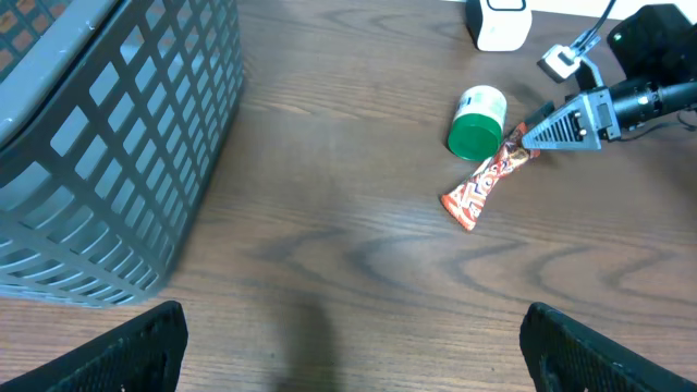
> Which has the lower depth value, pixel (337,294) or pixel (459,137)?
Pixel (337,294)
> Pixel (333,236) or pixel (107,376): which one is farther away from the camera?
Pixel (333,236)
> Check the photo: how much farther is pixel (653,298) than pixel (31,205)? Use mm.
249 millimetres
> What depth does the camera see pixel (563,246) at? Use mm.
440 millimetres
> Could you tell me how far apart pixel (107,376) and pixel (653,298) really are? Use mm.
541 millimetres
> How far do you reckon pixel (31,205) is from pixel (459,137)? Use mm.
429 millimetres
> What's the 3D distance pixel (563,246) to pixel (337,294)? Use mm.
290 millimetres
